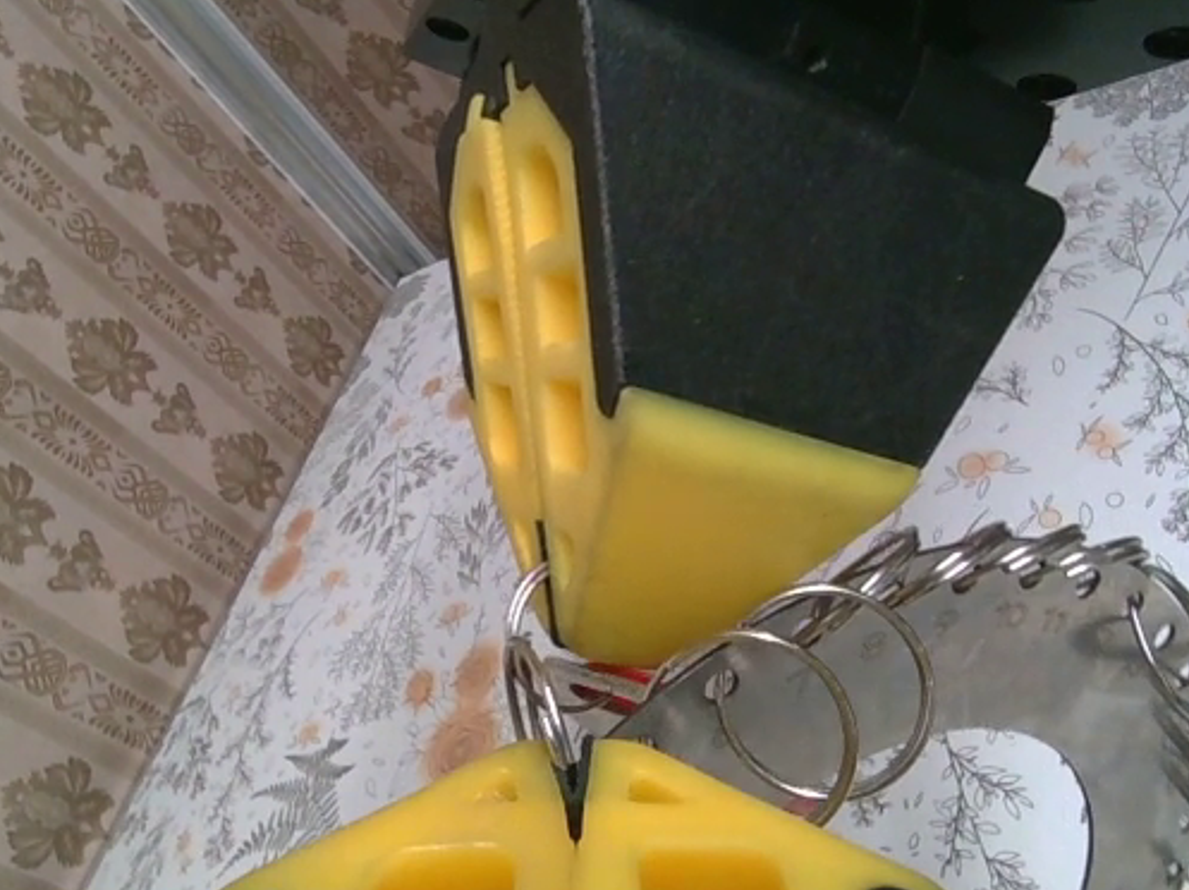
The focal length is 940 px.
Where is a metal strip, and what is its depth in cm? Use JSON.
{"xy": [175, 5], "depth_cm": 76.6}
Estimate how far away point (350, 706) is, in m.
0.521
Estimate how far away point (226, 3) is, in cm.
77.8
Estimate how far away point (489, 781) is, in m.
0.081
